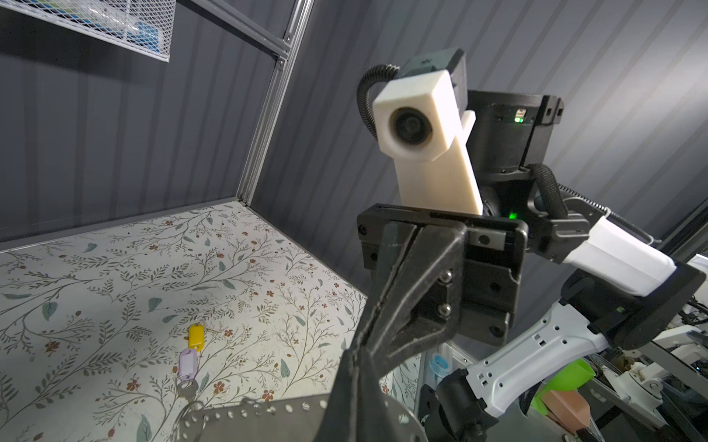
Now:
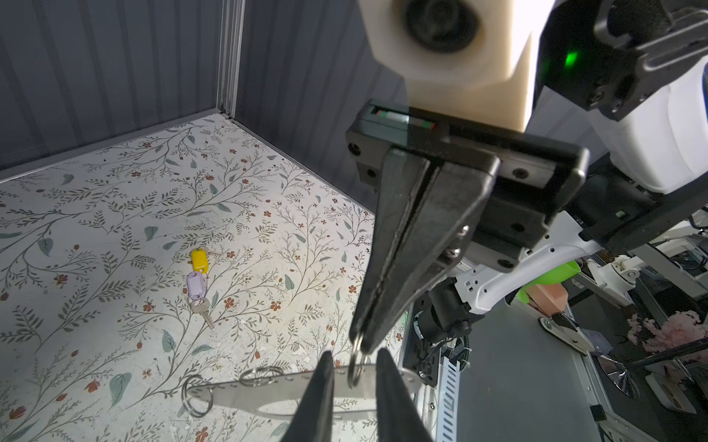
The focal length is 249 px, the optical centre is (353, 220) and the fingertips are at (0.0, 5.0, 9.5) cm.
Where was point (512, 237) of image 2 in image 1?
[496, 301]
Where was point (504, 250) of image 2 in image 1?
[492, 314]
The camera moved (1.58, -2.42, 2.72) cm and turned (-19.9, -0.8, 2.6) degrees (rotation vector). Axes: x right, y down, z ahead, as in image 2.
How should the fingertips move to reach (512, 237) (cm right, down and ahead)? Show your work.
Match in image 1: (496, 301)
Lens distortion: small, but non-square pixels can throw off triangulation
Estimated depth ≈ 12.4 cm
Right of the camera = (x - centre x) * depth / focal length = (512 - 353) * 12.4 / 249 = 7.9 cm
Down from the camera = (y - centre y) * depth / focal length = (237 - 220) * 12.4 / 249 = 0.8 cm
Offset = (right, down, depth) - fingertips = (7.9, 0.8, 12.4) - (0.0, 5.0, 9.5) = (7.9, -4.2, 2.9) cm
Between the fingers? no
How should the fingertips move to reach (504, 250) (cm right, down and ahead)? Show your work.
Match in image 1: (492, 314)
Lens distortion: small, but non-square pixels can throw off triangulation
Estimated depth ≈ 12.8 cm
Right of the camera = (x - centre x) * depth / focal length = (504 - 353) * 12.8 / 249 = 7.8 cm
Down from the camera = (y - centre y) * depth / focal length = (250 - 220) * 12.8 / 249 = 1.5 cm
Offset = (right, down, depth) - fingertips = (7.8, 1.5, 12.8) - (0.0, 5.0, 9.5) = (7.8, -3.5, 3.3) cm
Between the fingers? no
